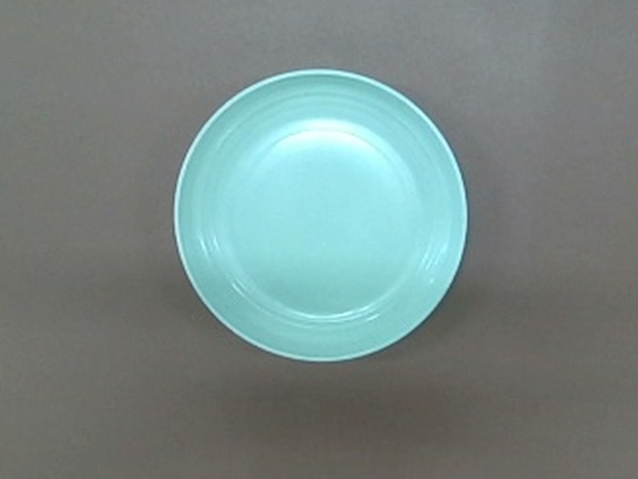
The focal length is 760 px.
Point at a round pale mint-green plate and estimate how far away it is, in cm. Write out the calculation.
Position in the image: (319, 209)
Edges: (175, 215), (466, 215)
Apparent size = 466 - 175 = 291 px
Real size ≈ 19.6 cm
Distance from the camera = focal length × real size / apparent size = 760 × 19.6 / 291 = 51.2 cm
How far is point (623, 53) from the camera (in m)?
0.52
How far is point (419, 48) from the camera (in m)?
0.52
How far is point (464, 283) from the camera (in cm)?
54.5
